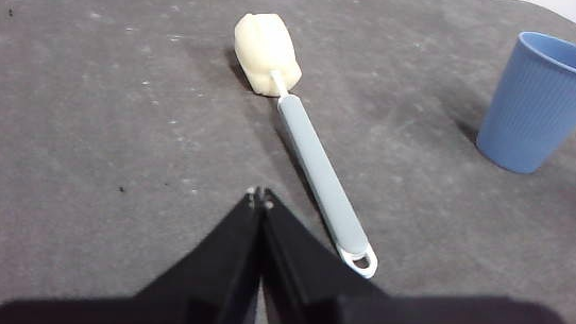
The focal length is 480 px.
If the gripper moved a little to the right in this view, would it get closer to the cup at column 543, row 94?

yes

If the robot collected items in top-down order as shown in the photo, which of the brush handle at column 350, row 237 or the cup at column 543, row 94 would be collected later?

the brush handle

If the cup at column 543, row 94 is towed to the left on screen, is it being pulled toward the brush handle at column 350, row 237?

yes

